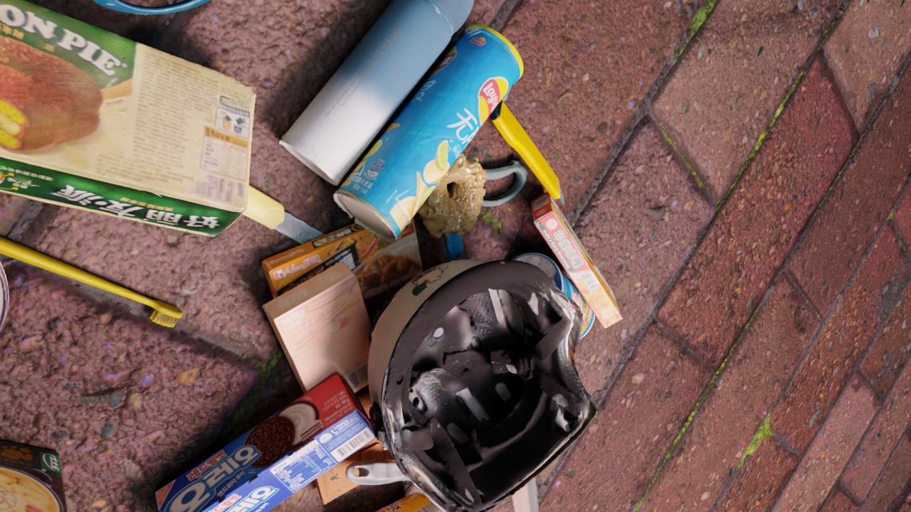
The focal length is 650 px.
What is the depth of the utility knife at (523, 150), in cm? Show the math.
Edges: (495, 108), (560, 198)
True size parallel to the image plane ~ 12.1 cm
Apparent size = sqrt((560 - 495)**2 + (198 - 108)**2) = 111 px
Distance from the camera = focal length * true size / apparent size = 650 * 12.1 / 111 = 70.9 cm
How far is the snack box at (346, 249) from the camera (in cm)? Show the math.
Edges: (261, 261), (420, 260)
True size parallel to the image plane ~ 15.7 cm
Apparent size = sqrt((420 - 261)**2 + (261 - 260)**2) = 159 px
Distance from the camera = focal length * true size / apparent size = 650 * 15.7 / 159 = 64.2 cm
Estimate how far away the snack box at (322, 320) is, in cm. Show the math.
Edges: (305, 281), (357, 391)
True size parallel to the image plane ~ 11.9 cm
Apparent size = sqrt((357 - 305)**2 + (391 - 281)**2) = 122 px
Distance from the camera = focal length * true size / apparent size = 650 * 11.9 / 122 = 63.4 cm
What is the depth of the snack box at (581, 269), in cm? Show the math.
Edges: (536, 198), (615, 323)
True size parallel to the image plane ~ 17.2 cm
Apparent size = sqrt((615 - 536)**2 + (323 - 198)**2) = 148 px
Distance from the camera = focal length * true size / apparent size = 650 * 17.2 / 148 = 75.5 cm
